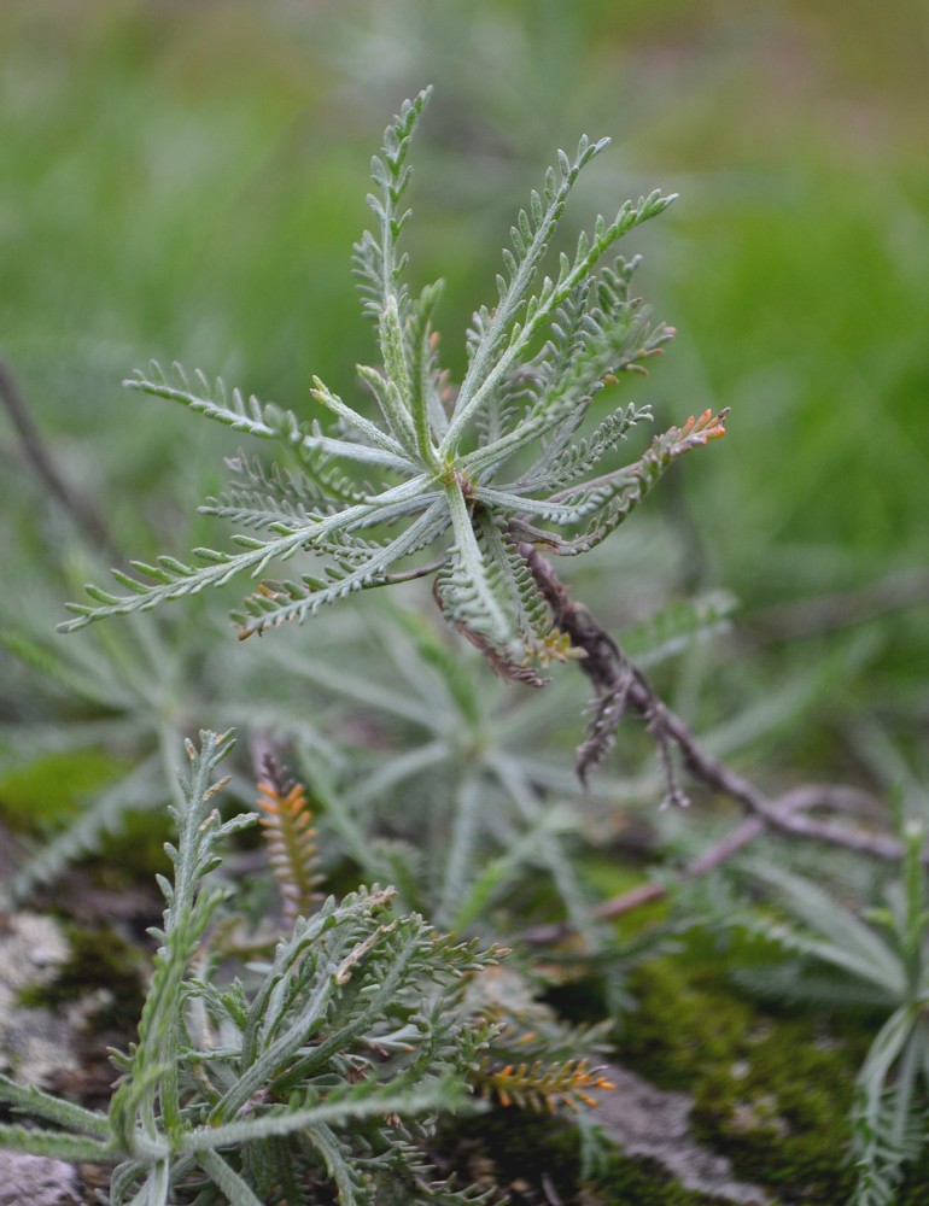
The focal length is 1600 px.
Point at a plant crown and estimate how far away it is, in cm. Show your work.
Pixel: (443, 437)
Edges: (66, 630), (670, 200)
Span in the image = sqrt((670 - 66)^2 + (630 - 200)^2) = 741 px
Real span: about 7.6 cm
Distance = focal length * real span / span in the image = 1600 * 7.6 / 741 = 16.4 cm
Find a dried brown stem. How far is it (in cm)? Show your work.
Pixel: (690, 750)
Edges: (520, 551), (925, 859)
Span in the image = sqrt((925 - 520)^2 + (859 - 551)^2) = 509 px
Real span: about 6.1 cm
Distance = focal length * real span / span in the image = 1600 * 6.1 / 509 = 19.2 cm
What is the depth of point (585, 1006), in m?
0.212
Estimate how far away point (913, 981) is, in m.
0.206
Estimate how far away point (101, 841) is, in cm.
23.0
